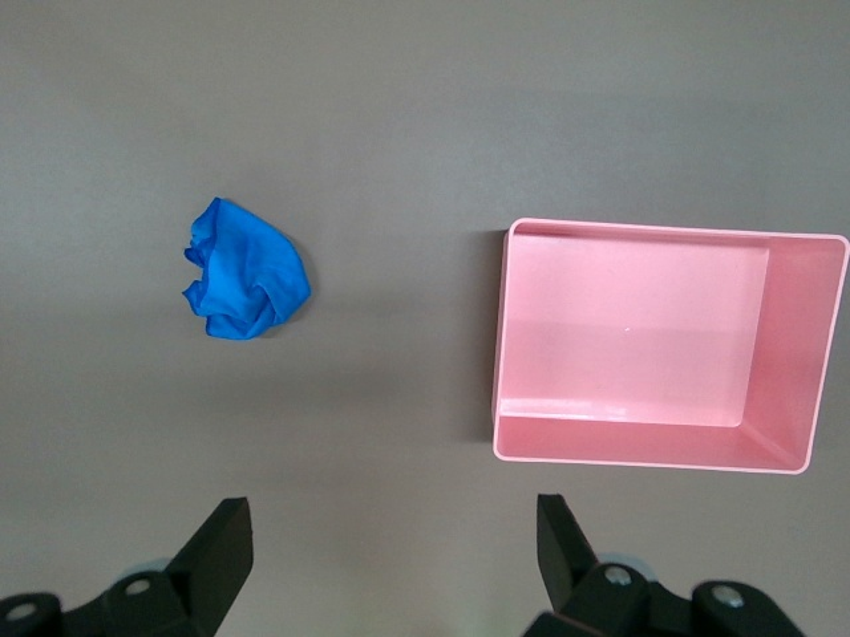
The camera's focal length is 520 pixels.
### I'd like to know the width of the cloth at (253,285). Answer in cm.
Somewhere near 14.1 cm.

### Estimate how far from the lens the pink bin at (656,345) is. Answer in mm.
I'd say 594 mm.

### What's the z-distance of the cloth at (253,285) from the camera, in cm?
It's roughly 54.6 cm from the lens.

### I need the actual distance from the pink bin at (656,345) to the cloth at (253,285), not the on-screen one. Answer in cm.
It's about 45.9 cm.

